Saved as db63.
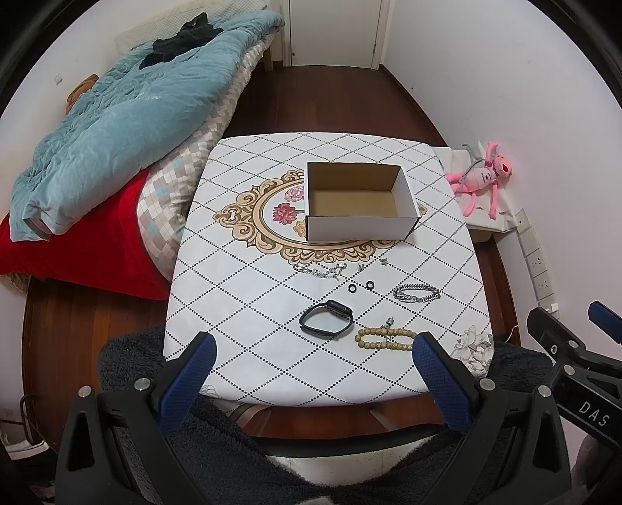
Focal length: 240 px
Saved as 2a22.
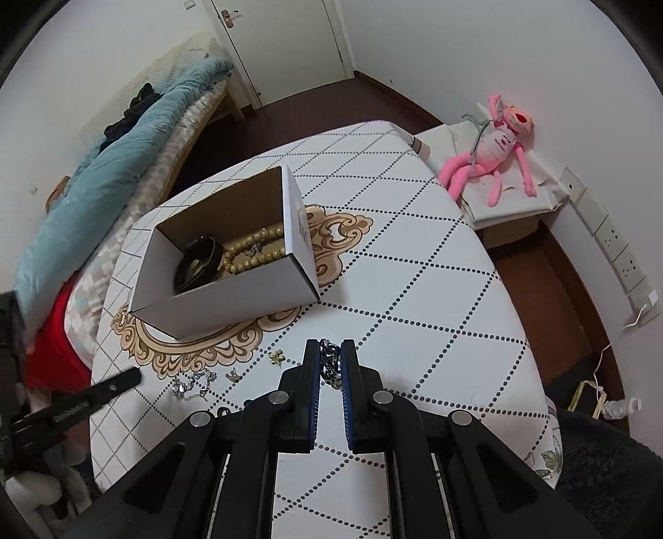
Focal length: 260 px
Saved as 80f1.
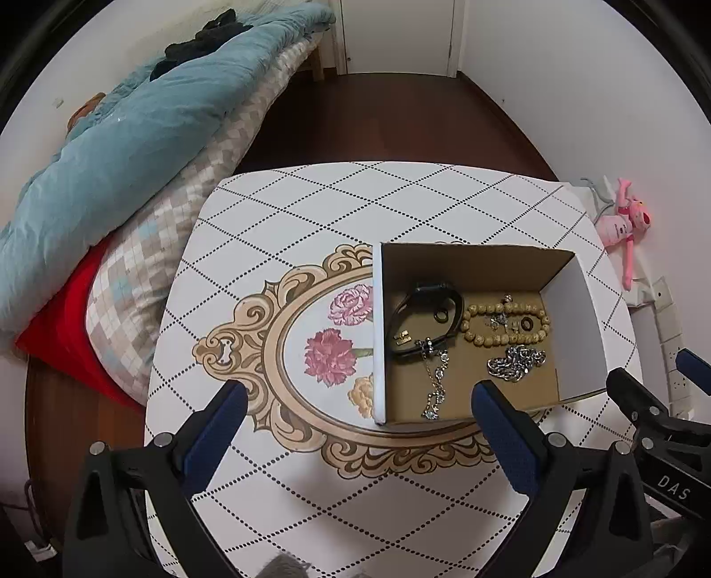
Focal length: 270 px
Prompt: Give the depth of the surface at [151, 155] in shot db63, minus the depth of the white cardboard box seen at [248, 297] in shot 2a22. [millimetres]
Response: 195 mm

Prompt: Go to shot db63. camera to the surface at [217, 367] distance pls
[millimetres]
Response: ~310 mm

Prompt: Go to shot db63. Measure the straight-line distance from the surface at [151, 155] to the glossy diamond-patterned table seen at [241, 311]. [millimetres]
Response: ~399 mm

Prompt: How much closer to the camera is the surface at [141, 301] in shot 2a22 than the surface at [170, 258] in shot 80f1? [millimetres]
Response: 98 mm

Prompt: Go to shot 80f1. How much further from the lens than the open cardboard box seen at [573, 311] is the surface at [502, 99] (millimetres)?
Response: ~898 mm

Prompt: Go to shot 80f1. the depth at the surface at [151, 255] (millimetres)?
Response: ~278 mm

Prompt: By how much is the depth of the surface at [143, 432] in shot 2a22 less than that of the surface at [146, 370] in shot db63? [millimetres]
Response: 50 mm

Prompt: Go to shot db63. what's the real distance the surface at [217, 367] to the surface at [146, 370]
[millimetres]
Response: ~109 mm

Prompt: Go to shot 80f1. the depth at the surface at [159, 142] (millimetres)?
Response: ~258 mm

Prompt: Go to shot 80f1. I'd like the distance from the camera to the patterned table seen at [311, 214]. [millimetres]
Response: ~293 mm

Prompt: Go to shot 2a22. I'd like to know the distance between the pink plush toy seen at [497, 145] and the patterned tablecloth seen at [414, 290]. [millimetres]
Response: ~624 mm

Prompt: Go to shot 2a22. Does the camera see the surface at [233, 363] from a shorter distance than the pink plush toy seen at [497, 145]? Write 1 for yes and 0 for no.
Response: 1

